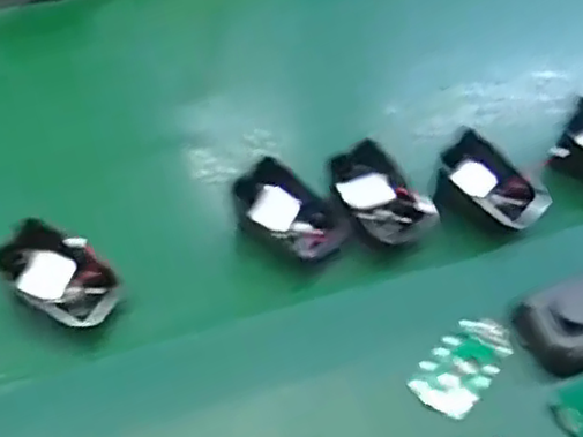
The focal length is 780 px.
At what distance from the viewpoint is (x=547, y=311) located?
428mm

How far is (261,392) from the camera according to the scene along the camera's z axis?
1.935 feet

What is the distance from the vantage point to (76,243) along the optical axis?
41.4cm

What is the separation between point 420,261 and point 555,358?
4.53 inches

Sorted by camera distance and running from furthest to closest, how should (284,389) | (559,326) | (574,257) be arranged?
1. (284,389)
2. (574,257)
3. (559,326)

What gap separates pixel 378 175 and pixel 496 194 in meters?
0.076

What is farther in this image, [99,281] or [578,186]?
[578,186]

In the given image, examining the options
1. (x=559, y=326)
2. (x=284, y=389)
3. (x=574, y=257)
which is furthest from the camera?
(x=284, y=389)

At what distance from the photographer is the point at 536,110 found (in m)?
0.566

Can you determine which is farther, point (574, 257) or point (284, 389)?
point (284, 389)

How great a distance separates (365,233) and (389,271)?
0.034 meters

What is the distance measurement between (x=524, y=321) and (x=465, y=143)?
0.451ft

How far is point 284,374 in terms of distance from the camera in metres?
0.595

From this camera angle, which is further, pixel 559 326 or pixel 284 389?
pixel 284 389

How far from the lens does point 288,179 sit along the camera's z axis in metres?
0.493

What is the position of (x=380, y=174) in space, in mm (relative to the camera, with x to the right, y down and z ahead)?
(57, -28, 504)

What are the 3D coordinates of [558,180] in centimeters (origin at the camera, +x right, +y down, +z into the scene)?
(18.2, -2.6, 53.5)

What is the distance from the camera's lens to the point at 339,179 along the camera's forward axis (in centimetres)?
48.9

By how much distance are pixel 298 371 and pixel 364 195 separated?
18.6 cm

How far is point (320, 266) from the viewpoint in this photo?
494mm

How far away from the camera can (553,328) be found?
42.5 centimetres

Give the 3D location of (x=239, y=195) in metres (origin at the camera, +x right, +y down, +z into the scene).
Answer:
(-0.031, -0.014, 0.472)

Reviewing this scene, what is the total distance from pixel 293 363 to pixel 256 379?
31 millimetres
